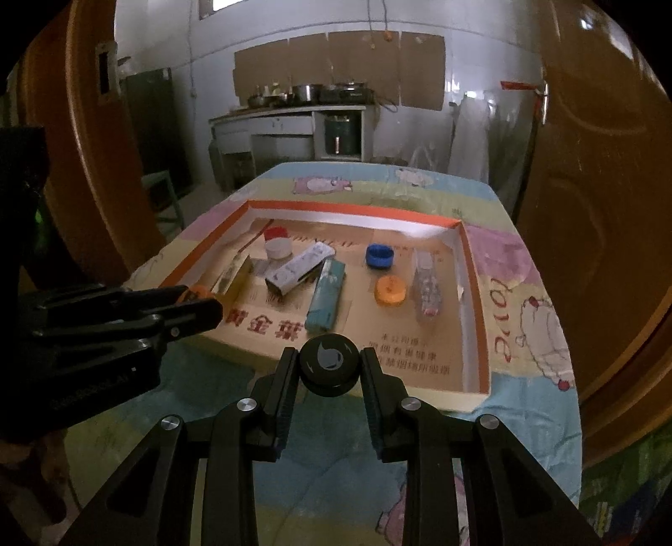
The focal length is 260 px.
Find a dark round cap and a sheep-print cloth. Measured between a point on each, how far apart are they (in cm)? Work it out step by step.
Dark round cap: pixel (327, 359), depth ≈ 11.8 cm
Sheep-print cloth: pixel (327, 492), depth ≈ 12.2 cm
Offset across the image ≈ 9.2 cm
Depth offset = 12.2 − 11.8 = 0.4 cm
Straight-line distance = √(offset across the image² + depth offset²) = √(9.2² + 0.4²) = 9.2 cm
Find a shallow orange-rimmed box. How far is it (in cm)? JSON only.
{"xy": [439, 359], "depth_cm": 18.8}
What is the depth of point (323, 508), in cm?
11.4
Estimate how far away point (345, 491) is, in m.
0.122
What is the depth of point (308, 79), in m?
1.595
